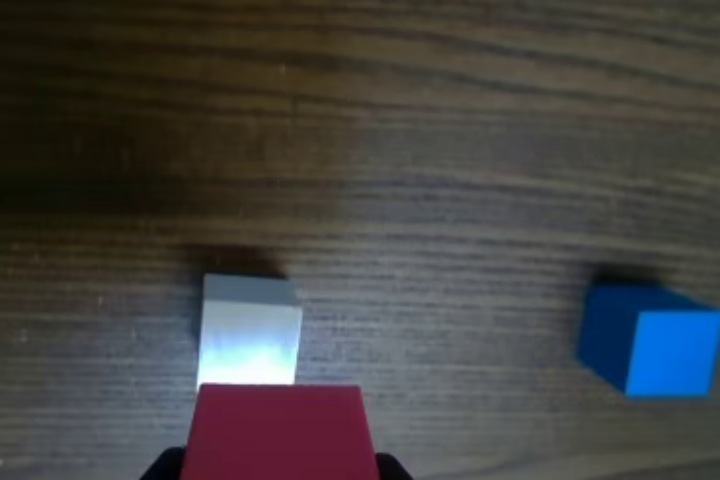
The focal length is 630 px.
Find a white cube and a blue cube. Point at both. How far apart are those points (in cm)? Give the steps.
White cube: at (248, 330), depth ≈ 16.8 cm
Blue cube: at (652, 336), depth ≈ 17.7 cm
Gap in the image plane ≈ 11.3 cm
Depth gap = 17.7 − 16.8 = 0.9 cm
Total distance = √(gap in the image plane² + depth gap²) = √(11.3² + 0.9²) = 11.3 cm
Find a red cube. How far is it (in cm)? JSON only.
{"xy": [276, 463], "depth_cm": 8.3}
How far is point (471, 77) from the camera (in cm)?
18.1
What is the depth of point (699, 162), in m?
0.194
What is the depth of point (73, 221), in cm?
17.9
